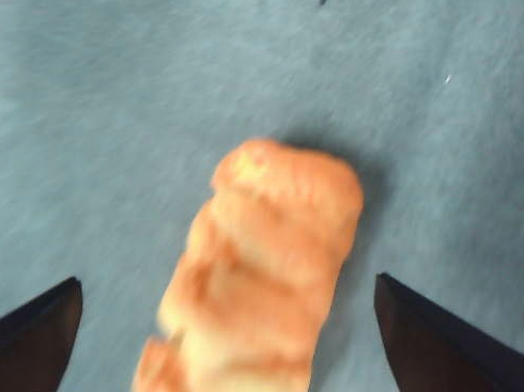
Q1. Could you tell me how far to the left or right the bread is from the fingers? No need to be exact.
A1. 7 millimeters to the right

Q2. From the camera, how far is the bread?
a: 94 millimeters
b: 463 millimeters
c: 160 millimeters
d: 272 millimeters
A2. c

